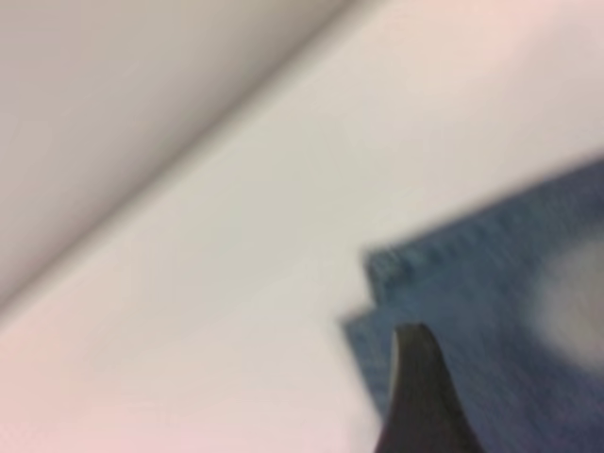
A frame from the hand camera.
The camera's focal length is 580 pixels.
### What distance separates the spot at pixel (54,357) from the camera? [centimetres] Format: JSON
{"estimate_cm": 53.0}

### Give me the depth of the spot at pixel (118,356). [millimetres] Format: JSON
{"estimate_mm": 500}

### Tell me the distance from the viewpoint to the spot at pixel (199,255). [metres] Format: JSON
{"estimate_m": 0.500}

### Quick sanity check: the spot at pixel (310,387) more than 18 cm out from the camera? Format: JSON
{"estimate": true}

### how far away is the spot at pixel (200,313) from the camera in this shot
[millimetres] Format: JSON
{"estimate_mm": 480}

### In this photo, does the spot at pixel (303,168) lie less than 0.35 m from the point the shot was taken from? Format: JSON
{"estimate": false}

